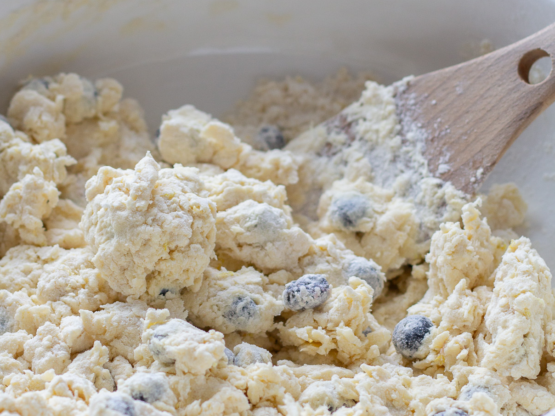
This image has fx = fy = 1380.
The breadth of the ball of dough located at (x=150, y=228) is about 4.3 cm.
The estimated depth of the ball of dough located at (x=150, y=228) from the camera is 45.2 cm.
